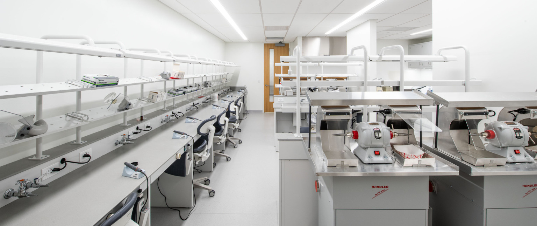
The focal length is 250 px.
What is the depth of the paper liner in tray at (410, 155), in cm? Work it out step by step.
Edges: (396, 157), (434, 157)
Real size ≈ 21.2 cm
Size in the image = 434 − 396 = 38 px
Distance from the camera = focal length × real size / size in the image = 250 × 21.2 / 38 = 139.5 cm
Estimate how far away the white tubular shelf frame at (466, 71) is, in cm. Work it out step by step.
Edges: (437, 50), (468, 90)
Real size ≈ 42.5 cm
Size in the image = √((468 − 437)² + (90 − 50)²) = 51 px
Distance from the camera = focal length × real size / size in the image = 250 × 42.5 / 51 = 208.3 cm
